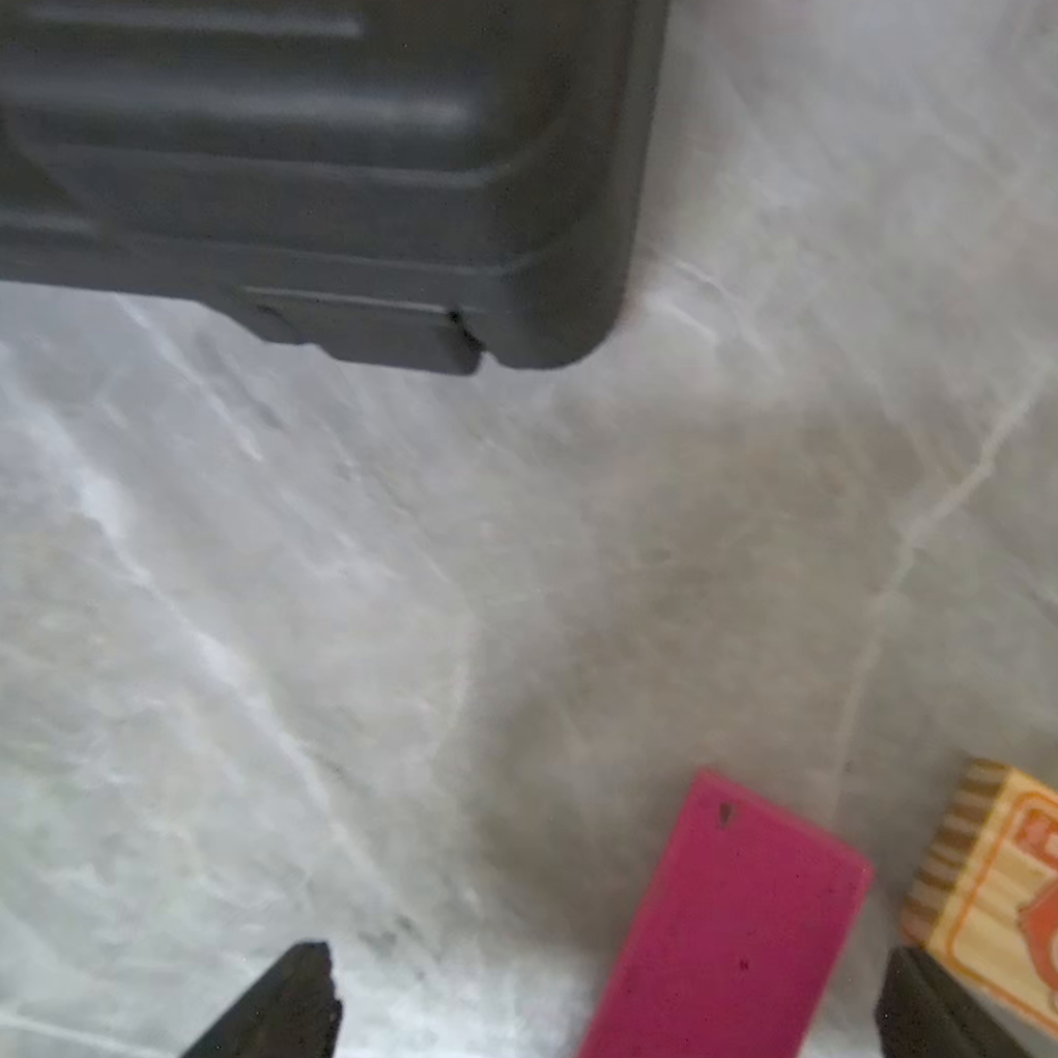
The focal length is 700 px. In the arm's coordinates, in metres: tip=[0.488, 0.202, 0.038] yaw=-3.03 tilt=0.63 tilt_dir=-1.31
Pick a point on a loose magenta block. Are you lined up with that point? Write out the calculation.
Loose magenta block: pixel (705, 1000)
Where the gripper would land if lowered straight down: (618, 960)
Offset right in the image ≈ 0.014 m
Offset up in the image ≈ -0.005 m
Image right, in the arm's axes = (cos(yaw), sin(yaw)) = (cos(-3.03), sin(-3.03)) = (-0.994, -0.111)
Image up, in the arm's axes = (-sin(yaw), cos(yaw)) = (0.111, -0.994)
Move = offset right · image right + offset up · image up = 0.014 · (-0.994, -0.111) + (-0.005) · (0.111, -0.994) = (-0.014, 0.003) m
Goal = tip + move = (0.488, 0.202) + (-0.014, 0.003) = (0.474, 0.205) m
Length of the move = √((-0.014)² + 0.003²) = 0.014 m
Lined up (within 0.02 m)? 0.014 < 0.02, so yes
